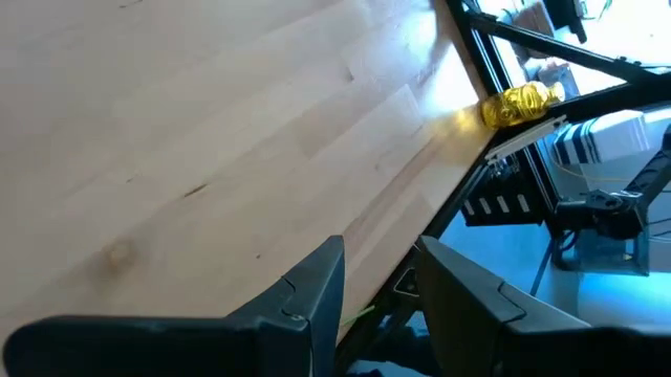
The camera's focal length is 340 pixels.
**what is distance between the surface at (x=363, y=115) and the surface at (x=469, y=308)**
About 0.413 meters

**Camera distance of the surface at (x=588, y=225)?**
About 0.699 meters

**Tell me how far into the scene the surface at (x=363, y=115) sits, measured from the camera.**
About 0.458 meters

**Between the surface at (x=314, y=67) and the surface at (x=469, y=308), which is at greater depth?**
The surface at (x=314, y=67)

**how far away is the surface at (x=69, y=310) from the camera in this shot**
About 0.253 meters

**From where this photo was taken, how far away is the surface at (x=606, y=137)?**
About 2.931 meters

